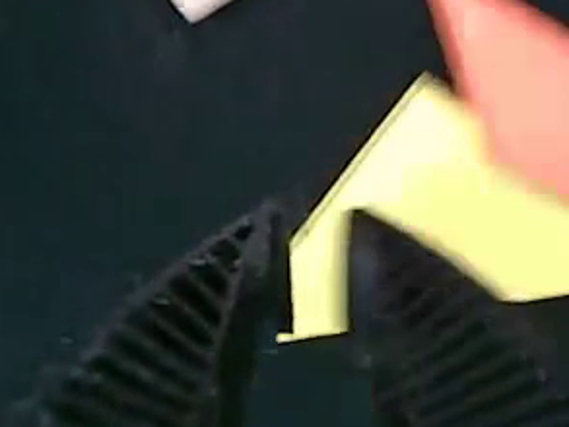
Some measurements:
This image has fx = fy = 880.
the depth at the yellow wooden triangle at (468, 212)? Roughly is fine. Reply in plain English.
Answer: The yellow wooden triangle at (468, 212) appears at a camera distance of 7 inches.
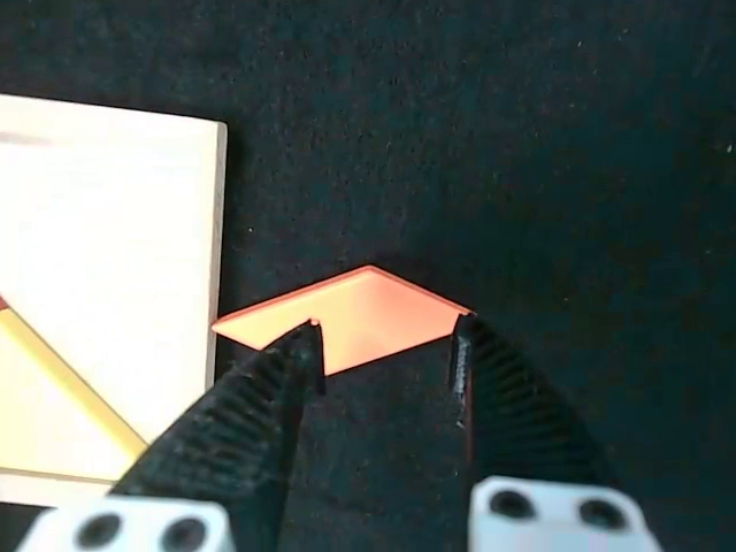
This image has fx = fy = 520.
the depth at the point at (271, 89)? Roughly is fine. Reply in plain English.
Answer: The point at (271, 89) appears at a camera distance of 5 inches.
